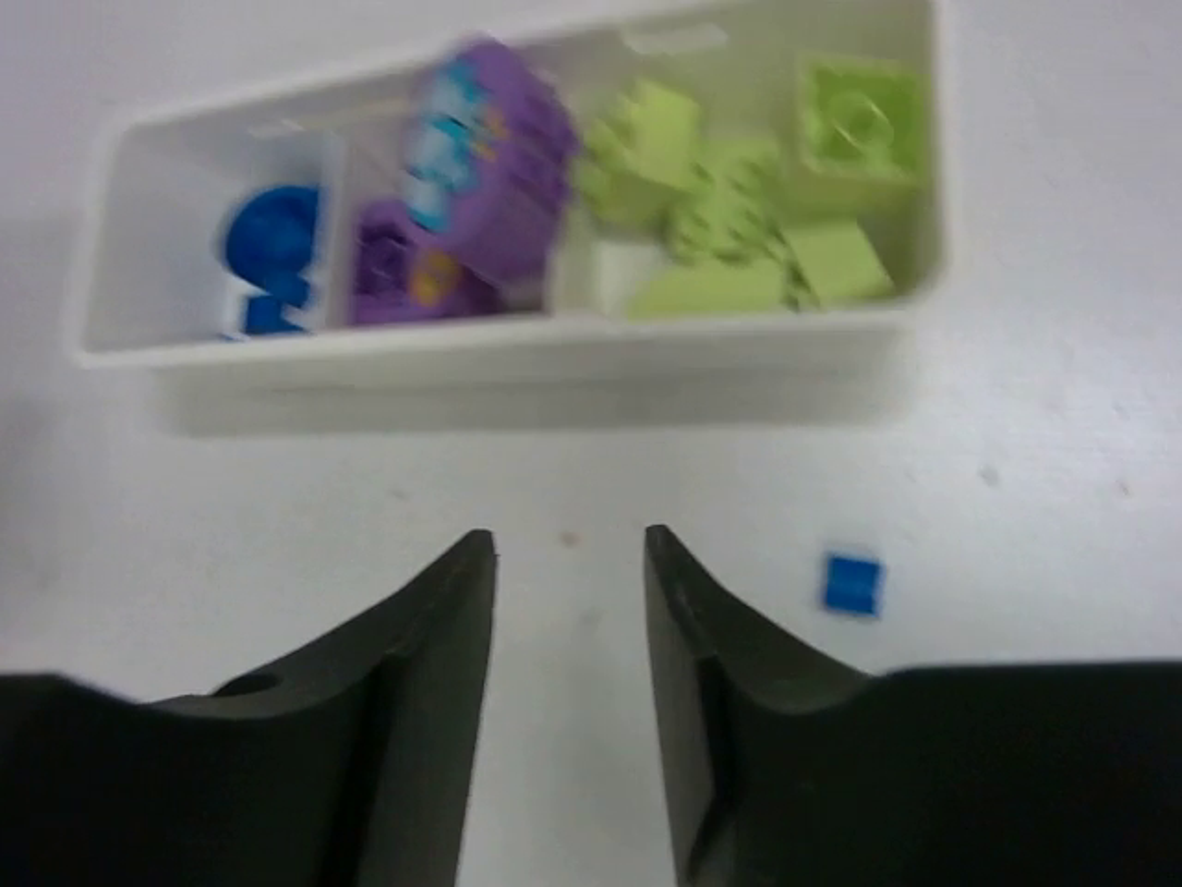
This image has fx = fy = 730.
From where the picture was taken, the tiny blue brick located at 852,581 is about 21.2 cm away.
The tiny blue brick located at 852,581 is approximately 1.4 cm in width.
